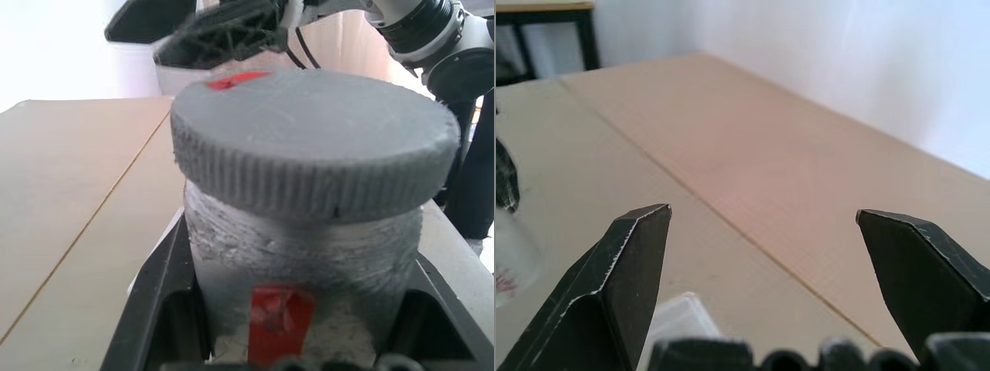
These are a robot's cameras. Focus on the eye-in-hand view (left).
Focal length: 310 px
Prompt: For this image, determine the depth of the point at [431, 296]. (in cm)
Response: 6.1 cm

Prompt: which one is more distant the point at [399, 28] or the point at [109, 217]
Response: the point at [109, 217]

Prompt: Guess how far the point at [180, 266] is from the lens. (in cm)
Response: 6.4 cm

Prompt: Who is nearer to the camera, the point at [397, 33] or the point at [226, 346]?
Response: the point at [226, 346]

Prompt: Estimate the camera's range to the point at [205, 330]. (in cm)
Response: 6.5 cm

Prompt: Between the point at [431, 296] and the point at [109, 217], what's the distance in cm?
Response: 33.4 cm

